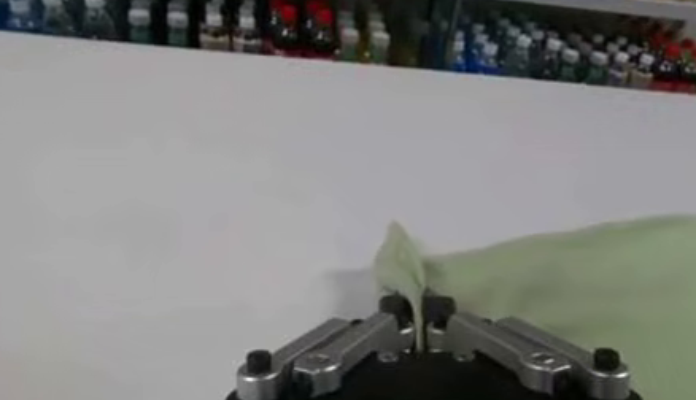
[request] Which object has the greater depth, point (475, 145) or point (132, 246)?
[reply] Point (475, 145).
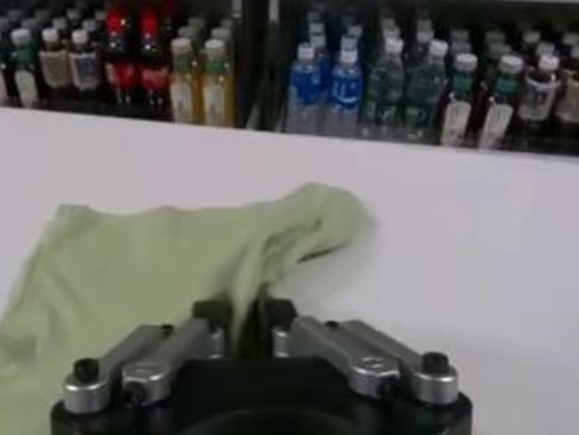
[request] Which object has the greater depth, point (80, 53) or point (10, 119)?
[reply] Point (80, 53).
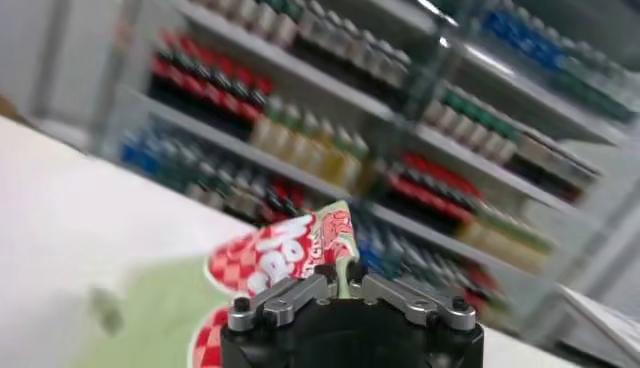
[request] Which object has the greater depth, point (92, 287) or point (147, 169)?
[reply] Point (147, 169).
